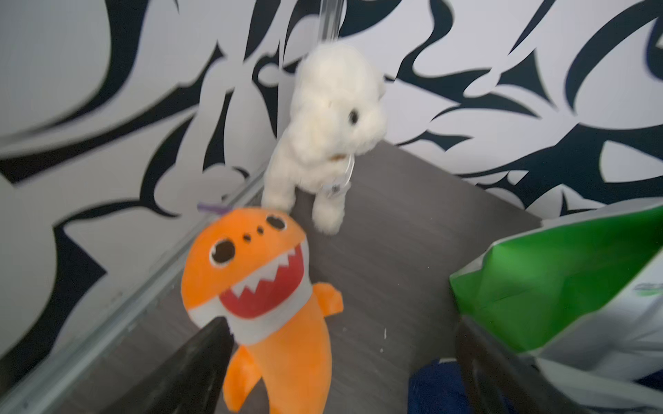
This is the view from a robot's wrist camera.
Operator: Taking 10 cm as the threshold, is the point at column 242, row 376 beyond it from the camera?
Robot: yes
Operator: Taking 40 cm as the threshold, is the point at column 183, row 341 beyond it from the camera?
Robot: no
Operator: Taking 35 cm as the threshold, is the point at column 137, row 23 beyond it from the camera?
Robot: no
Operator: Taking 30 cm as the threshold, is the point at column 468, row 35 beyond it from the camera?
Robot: yes
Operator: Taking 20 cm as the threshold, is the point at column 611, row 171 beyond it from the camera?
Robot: yes
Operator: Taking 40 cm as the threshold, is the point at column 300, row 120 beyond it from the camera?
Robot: no
